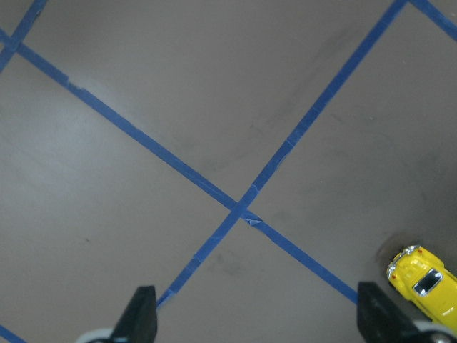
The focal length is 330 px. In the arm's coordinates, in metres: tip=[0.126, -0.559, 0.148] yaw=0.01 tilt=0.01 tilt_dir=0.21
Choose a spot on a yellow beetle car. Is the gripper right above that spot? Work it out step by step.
Yellow beetle car: at (418, 274)
Where the gripper would land: (241, 219)
Gap right in the image ≈ 0.155 m
Gap up in the image ≈ -0.048 m
Image right, in the arm's axes = (cos(yaw), sin(yaw)) = (cos(0.01), sin(0.01)) = (1.000, 0.010)
Image up, in the arm's axes = (-sin(yaw), cos(yaw)) = (-0.010, 1.000)
Move = gap right · image right + gap up · image up = 0.155 · (1.000, 0.010) + (-0.048) · (-0.010, 1.000) = (0.155, -0.046) m
New position = tip + move = (0.126, -0.559) + (0.155, -0.046) = (0.281, -0.605) m
Length of the move = √(0.155² + (-0.046)²) = 0.162 m
Lined up (within 0.02 m)? 0.162 ≥ 0.02, so no
